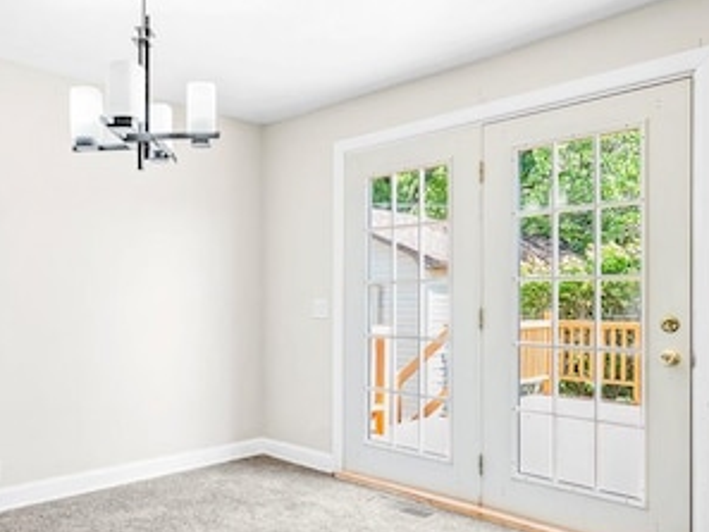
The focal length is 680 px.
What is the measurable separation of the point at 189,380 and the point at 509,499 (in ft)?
7.19

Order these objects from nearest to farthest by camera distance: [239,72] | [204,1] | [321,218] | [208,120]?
[208,120] < [204,1] < [239,72] < [321,218]

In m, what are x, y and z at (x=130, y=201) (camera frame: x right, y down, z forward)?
(-1.47, -0.41, 4.26)

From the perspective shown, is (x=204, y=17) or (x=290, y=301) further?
(x=290, y=301)

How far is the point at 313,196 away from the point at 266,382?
145 cm

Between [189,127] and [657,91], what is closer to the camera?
[189,127]

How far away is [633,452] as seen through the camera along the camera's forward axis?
3338 mm

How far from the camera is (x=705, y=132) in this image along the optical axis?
3173mm

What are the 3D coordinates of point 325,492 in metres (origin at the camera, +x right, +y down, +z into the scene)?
(-0.20, 1.40, 4.13)

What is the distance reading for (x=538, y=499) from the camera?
362 centimetres

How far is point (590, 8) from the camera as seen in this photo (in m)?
3.34

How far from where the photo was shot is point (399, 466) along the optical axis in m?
4.25

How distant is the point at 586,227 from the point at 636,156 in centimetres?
39

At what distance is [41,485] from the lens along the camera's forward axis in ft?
12.1

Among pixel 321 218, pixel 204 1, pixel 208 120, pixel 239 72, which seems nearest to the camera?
pixel 208 120

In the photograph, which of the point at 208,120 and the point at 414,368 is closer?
the point at 208,120

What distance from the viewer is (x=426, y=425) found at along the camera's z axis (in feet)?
13.7

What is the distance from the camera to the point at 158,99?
4441 millimetres

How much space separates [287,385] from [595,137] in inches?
104

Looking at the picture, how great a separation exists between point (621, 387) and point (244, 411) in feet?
8.64

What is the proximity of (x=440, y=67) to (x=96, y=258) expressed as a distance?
235cm

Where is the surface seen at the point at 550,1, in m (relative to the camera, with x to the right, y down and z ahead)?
(0.84, -1.17, 3.24)

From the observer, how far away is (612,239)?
345cm
